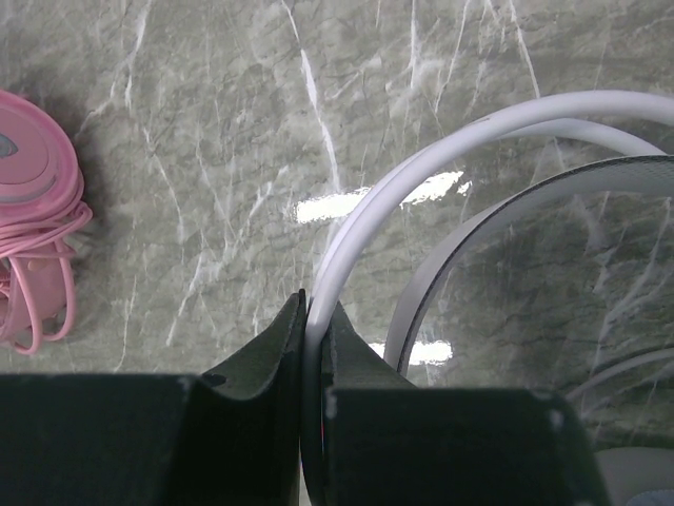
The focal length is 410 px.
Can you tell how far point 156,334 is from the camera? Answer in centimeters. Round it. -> It's roughly 32cm from the lens.
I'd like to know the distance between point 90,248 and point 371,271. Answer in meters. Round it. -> The distance is about 0.24m.
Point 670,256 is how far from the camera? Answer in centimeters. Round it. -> The camera is 18cm from point 670,256.
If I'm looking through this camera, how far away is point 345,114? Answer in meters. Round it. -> About 0.23m.
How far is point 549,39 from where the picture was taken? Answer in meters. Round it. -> 0.19m, roughly.
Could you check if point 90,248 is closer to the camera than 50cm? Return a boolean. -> True
